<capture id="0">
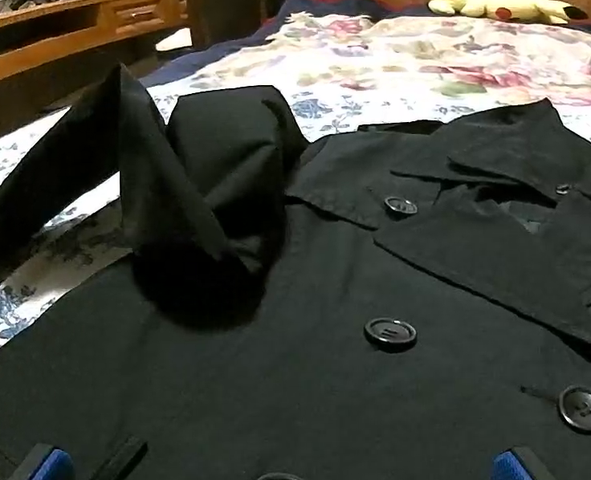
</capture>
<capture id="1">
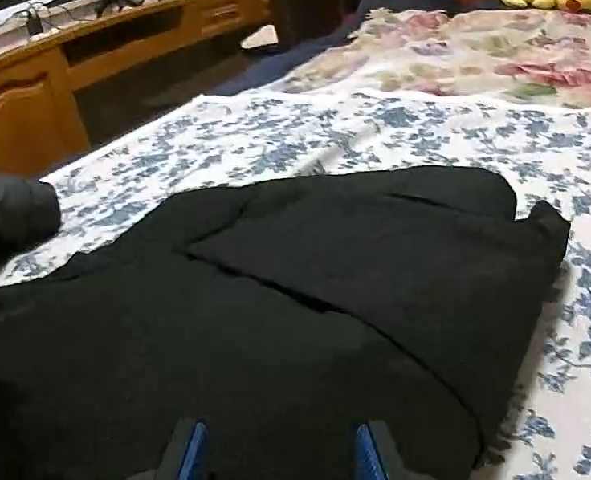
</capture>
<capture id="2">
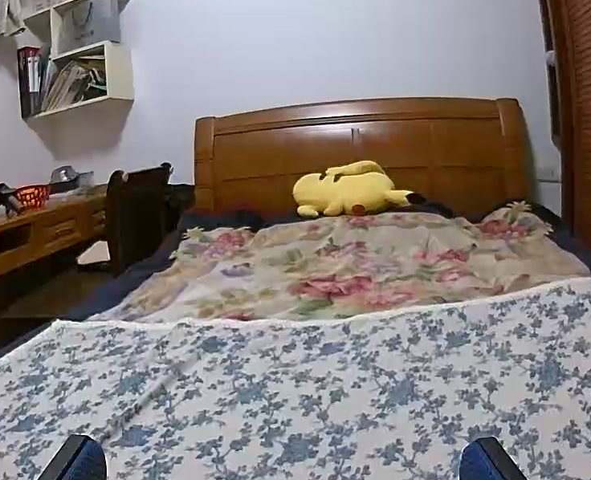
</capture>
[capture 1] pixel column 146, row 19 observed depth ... 149.6 centimetres
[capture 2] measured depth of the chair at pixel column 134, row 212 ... 169.0 centimetres
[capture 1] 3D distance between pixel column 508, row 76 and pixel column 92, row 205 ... 71.8 centimetres
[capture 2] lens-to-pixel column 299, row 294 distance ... 123.5 centimetres
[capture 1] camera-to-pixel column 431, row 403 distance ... 15.1 centimetres
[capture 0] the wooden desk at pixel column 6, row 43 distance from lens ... 119.5 centimetres
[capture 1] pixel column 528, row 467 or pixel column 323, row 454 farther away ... Pixel column 528, row 467
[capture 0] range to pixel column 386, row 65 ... 90.8 centimetres
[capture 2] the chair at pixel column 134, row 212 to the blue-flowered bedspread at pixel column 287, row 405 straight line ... 119.8 centimetres
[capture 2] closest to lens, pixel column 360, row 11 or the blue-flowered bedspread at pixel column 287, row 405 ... The blue-flowered bedspread at pixel column 287, row 405
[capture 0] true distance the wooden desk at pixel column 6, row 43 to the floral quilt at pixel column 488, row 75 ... 125.9 centimetres
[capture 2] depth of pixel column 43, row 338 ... 103.1 centimetres
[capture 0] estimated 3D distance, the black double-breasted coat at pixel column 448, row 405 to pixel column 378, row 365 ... 3.6 centimetres
